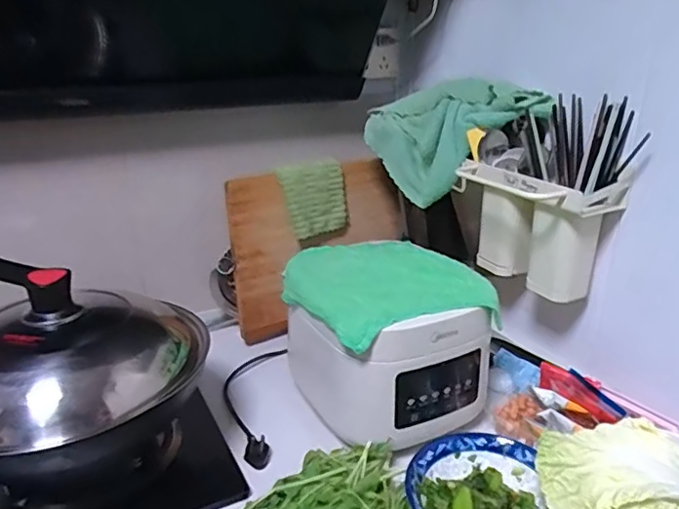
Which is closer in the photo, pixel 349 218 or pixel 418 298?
pixel 418 298

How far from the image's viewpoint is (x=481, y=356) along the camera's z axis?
71.2cm

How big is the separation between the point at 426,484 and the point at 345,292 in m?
0.237

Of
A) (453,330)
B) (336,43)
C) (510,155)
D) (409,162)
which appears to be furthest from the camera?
(336,43)

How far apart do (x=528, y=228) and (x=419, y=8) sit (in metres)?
0.444

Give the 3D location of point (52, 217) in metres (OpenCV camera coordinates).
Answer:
(-0.471, -0.060, 0.918)

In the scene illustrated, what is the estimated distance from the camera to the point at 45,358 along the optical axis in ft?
1.810

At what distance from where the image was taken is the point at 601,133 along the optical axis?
2.312ft

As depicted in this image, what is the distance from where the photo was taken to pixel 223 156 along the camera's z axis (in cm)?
98.2

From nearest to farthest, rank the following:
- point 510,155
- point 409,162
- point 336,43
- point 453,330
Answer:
point 453,330
point 510,155
point 409,162
point 336,43

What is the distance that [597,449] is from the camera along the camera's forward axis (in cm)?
54.0

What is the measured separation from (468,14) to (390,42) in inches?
5.74

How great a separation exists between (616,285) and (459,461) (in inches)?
12.31

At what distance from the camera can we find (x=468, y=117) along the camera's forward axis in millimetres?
810

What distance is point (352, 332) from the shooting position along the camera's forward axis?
63.4cm

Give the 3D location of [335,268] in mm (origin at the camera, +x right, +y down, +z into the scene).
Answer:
(-6, 19, 751)

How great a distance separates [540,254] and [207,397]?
511 mm

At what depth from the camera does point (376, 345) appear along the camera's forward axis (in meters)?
0.632

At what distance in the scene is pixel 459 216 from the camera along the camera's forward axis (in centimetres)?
93.8

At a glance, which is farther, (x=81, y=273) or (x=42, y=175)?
(x=81, y=273)

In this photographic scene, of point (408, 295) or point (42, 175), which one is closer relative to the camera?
point (408, 295)

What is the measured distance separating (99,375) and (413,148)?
56.6 cm

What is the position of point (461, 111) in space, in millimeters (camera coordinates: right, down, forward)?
(181, -211, 826)
